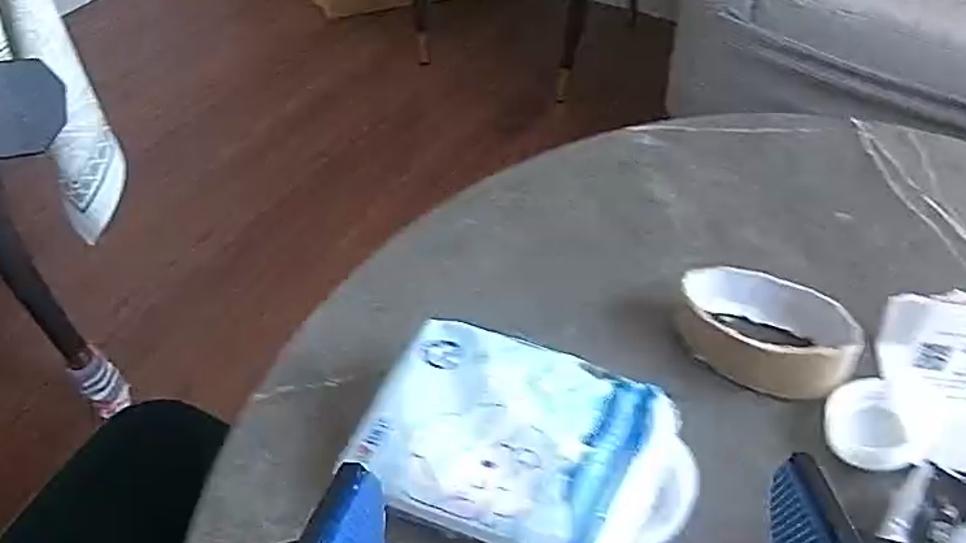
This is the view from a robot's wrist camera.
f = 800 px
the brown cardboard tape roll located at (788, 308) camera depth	259 millimetres
